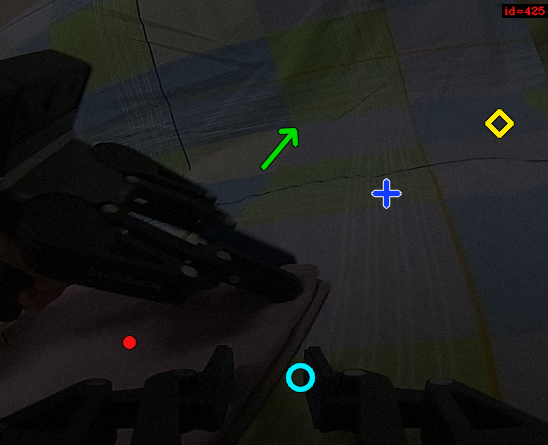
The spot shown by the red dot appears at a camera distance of 21 centimetres.
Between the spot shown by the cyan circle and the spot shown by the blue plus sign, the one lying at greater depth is the spot shown by the blue plus sign.
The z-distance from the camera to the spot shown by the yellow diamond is 39 centimetres.
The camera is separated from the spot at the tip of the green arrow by 57 centimetres.
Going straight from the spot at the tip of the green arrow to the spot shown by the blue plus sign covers 29 centimetres.
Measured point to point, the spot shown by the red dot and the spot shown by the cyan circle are 10 centimetres apart.
